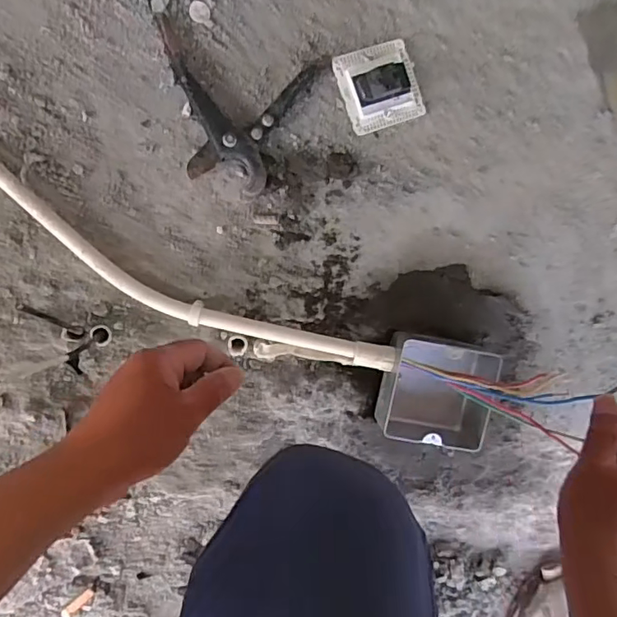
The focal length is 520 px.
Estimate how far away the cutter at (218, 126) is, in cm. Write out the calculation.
Edges: (153, 16), (326, 65)
Physical size across the line of sight ≈ 17.7 cm
Size in the image = √((326 − 153)² + (65 − 16)²) = 180 px
Depth = focal length × physical size / size in the image = 520 × 17.7 / 180 = 51.1 cm
